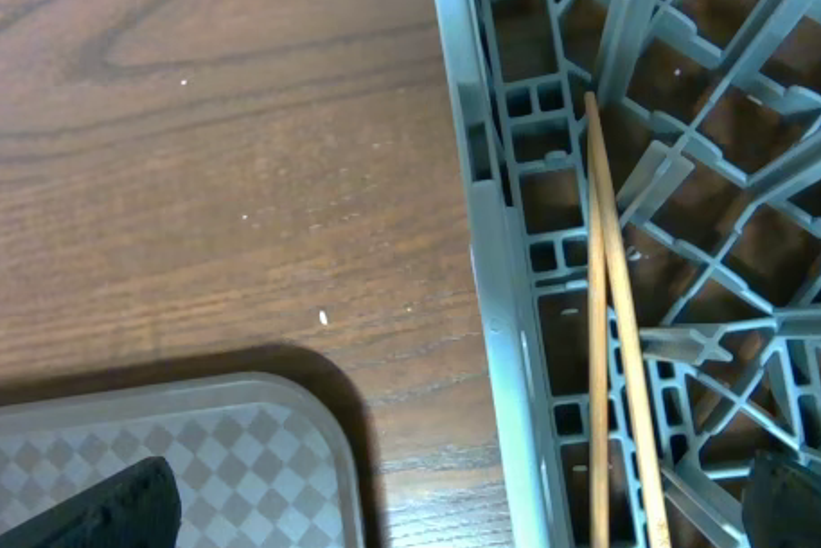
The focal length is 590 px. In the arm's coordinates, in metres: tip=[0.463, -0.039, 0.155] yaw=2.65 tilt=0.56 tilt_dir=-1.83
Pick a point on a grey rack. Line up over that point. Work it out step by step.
Grey rack: pixel (798, 372)
Spot straight below the gripper: (503, 415)
Error right in the picture ~ 0.117 m
Error up in the picture ~ 0.019 m
Picture right, in the arm's axes = (cos(yaw), sin(yaw)) = (cos(2.65), sin(2.65)) = (-0.882, 0.472)
Picture up, in the arm's axes = (-sin(yaw), cos(yaw)) = (-0.472, -0.882)
Move = error right * picture right + error up * picture up = 0.117 * (-0.882, 0.472) + 0.019 * (-0.472, -0.882) = (-0.112, 0.038) m
New position = tip + move = (0.463, -0.039) + (-0.112, 0.038) = (0.351, -0.001) m
Distance to move = sqrt((-0.112)**2 + 0.038**2) = 0.118 m
Lined up to begin with (within 0.02 m)? 0.118 >= 0.02, so no
